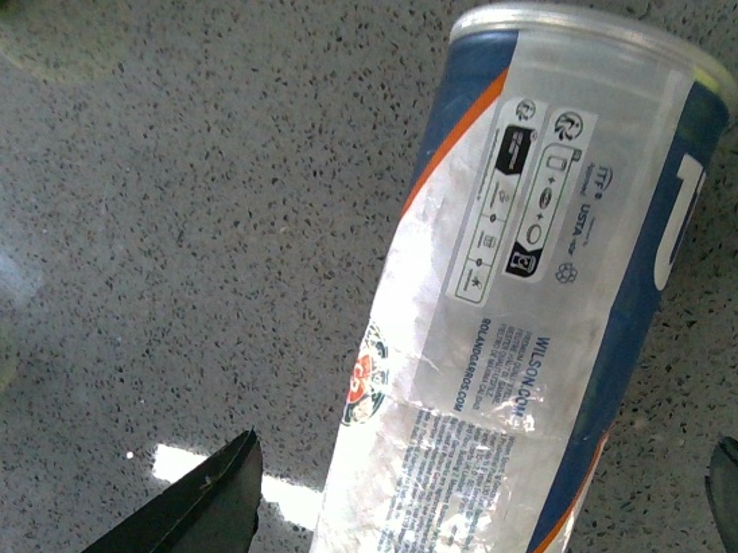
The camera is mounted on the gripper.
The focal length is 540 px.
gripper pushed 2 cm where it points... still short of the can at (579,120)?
Yes
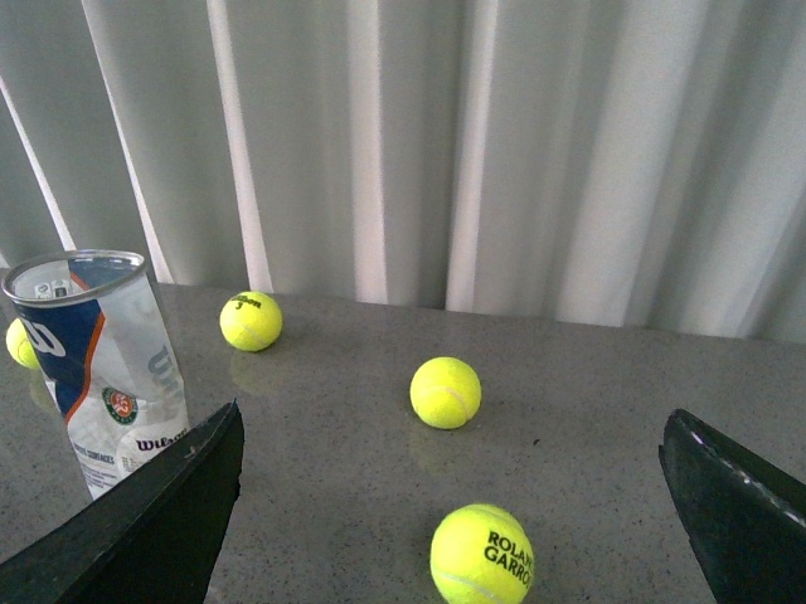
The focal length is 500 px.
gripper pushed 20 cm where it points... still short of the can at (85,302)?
No
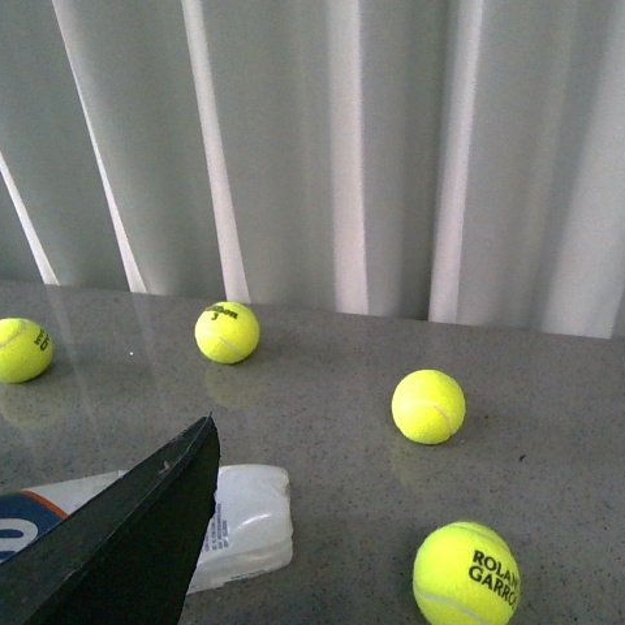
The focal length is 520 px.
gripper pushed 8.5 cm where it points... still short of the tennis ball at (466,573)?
Yes
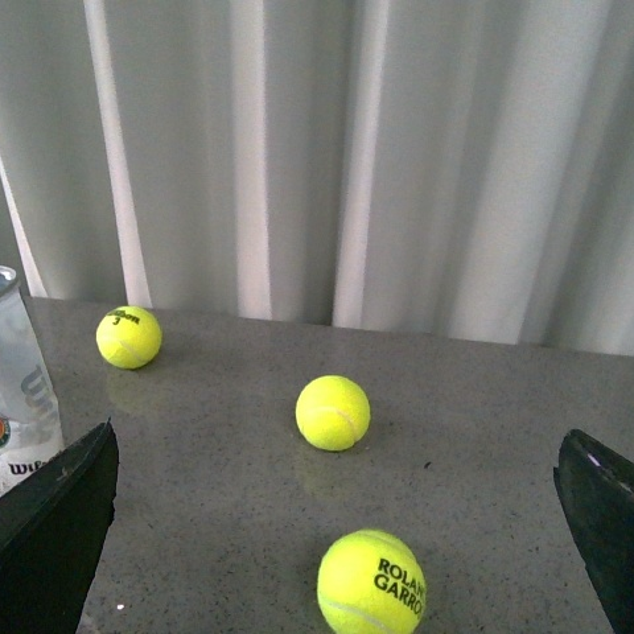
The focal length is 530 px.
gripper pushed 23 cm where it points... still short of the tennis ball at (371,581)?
No
